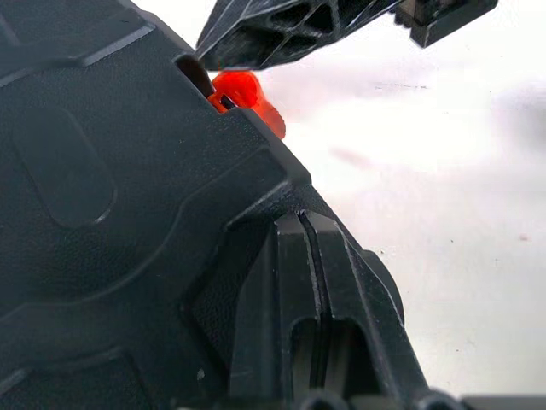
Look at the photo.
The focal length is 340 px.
(1) Relative to the camera, is the tape measure nearer than the spot at (210, 119)? Reply YES or NO.
Solution: I don't see a tape measure.
(2) Depth estimate for the orange latch, please.
Solution: Estimated at 6 inches.
(3) The spot at (132, 341) is how far from the camera?
Solution: Approximately 3 inches.
